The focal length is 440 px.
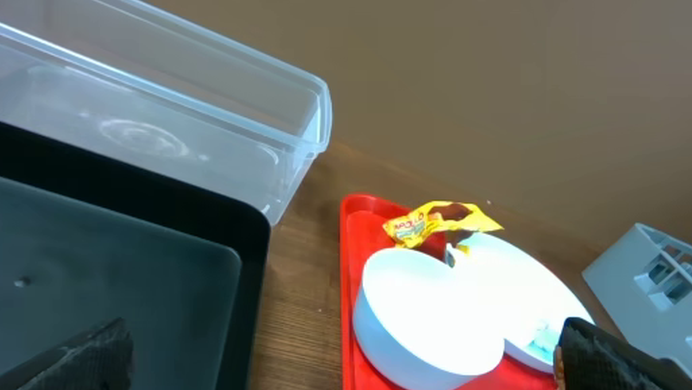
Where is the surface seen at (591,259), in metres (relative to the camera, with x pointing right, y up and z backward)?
(0.384, -0.101, -0.681)

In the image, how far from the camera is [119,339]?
9.1 cm

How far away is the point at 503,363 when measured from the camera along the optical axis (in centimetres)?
38.2

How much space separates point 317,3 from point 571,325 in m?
0.521

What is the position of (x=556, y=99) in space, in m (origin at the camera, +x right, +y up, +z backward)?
(0.296, 0.135, -0.609)

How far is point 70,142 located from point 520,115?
547 millimetres

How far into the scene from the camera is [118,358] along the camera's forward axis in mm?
90

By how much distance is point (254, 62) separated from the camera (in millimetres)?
474

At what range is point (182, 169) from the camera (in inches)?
14.05

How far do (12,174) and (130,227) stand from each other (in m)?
0.089

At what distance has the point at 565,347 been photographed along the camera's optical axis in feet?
0.302

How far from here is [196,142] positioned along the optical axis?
340 mm

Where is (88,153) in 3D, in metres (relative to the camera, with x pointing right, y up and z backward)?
(-0.187, 0.030, -0.315)

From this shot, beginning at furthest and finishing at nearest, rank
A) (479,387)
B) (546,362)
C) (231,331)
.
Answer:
(546,362), (479,387), (231,331)

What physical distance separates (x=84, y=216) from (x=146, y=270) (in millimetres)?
64

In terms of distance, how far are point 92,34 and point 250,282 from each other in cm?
33.5

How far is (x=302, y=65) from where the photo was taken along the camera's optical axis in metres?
0.572

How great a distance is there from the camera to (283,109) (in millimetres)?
499

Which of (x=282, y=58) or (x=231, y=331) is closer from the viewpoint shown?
(x=231, y=331)

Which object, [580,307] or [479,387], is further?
[580,307]

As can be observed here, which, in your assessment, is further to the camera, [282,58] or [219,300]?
[282,58]

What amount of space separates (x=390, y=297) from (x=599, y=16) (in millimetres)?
473

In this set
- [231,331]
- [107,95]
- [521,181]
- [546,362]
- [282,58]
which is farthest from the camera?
[521,181]
